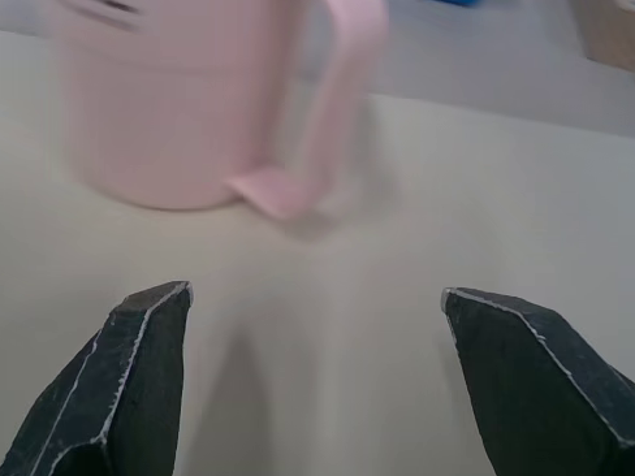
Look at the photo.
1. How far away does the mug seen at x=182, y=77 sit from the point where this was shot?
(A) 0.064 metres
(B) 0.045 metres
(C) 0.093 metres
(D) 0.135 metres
D
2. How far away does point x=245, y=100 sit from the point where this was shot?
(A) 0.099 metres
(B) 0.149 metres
B
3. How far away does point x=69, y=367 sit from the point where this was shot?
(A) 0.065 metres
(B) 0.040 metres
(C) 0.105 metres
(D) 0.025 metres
A
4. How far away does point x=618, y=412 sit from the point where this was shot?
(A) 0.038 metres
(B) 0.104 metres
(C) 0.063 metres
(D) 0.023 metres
C
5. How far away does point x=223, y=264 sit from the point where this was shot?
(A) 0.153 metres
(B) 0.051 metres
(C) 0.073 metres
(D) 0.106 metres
A
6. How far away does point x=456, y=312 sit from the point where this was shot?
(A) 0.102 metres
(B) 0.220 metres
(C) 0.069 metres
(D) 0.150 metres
A
